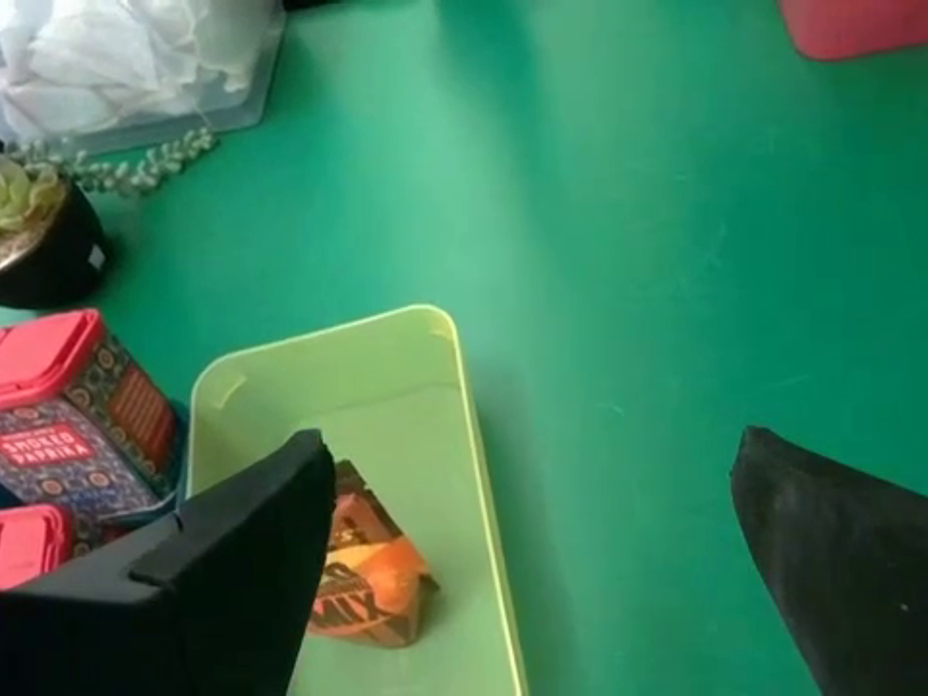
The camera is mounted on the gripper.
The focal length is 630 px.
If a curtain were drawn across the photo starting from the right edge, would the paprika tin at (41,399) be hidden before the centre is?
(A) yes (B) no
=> (B)
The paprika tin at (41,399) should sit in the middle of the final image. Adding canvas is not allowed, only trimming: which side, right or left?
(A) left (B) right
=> (B)
